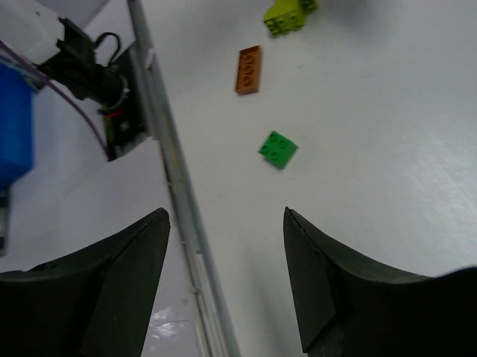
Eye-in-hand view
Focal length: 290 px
With fingers that open to 0.6 inches, is the green brick at pixel (279,149) too wide for the gripper to close around it? Return a boolean. -> true
In camera-relative terms, what left/right, up/down and forward/back movement carries the orange brick at pixel (249,70) to the position of the green brick at pixel (279,149)? (Unit: inches) -> right: 1.2; down: 4.5; back: 2.5
